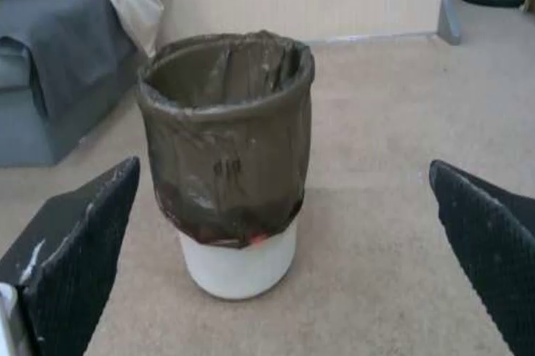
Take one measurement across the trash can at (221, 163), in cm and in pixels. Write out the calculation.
Real span ≈ 22.1 cm
Edge pixels: (150, 159), (307, 168)
Span in the image = √((307 − 150)² + (168 − 159)²) = 157 px
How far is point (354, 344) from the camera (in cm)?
46.9
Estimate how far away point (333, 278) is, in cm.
55.4
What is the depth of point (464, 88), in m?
1.04
